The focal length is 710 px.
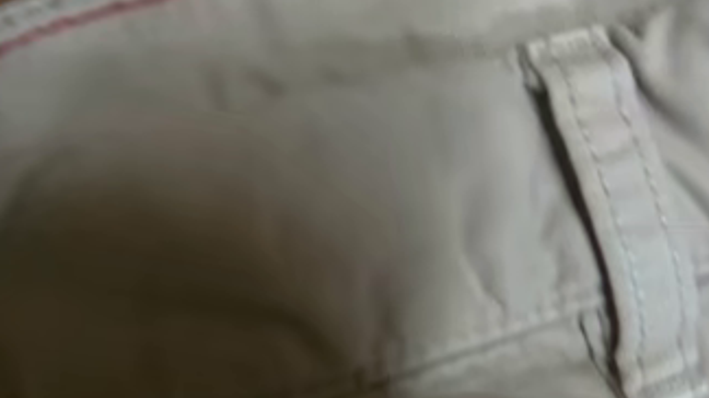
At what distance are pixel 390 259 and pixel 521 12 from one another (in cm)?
4.6

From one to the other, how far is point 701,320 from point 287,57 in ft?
0.255

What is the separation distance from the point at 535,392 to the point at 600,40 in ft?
0.190

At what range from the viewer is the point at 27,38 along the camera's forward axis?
109 millimetres

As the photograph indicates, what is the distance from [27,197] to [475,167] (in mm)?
67

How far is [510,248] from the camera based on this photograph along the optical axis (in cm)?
10.9

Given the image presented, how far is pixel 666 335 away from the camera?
4.29 inches

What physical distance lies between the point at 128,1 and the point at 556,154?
0.232 feet

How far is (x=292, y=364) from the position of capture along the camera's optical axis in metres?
0.103

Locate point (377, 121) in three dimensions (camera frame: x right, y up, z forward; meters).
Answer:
(0.004, 0.012, 0.111)

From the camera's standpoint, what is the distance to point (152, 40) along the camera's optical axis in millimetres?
111

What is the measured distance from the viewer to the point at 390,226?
10.8 cm

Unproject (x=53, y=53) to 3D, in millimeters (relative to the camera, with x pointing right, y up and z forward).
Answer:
(-45, 22, 110)

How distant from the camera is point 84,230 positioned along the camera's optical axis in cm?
10.5

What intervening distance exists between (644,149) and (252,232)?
64 mm

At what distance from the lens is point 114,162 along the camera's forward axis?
107 millimetres

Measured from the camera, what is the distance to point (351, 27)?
113 mm

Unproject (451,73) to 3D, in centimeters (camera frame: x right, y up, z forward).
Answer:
(1.6, 2.0, 11.3)
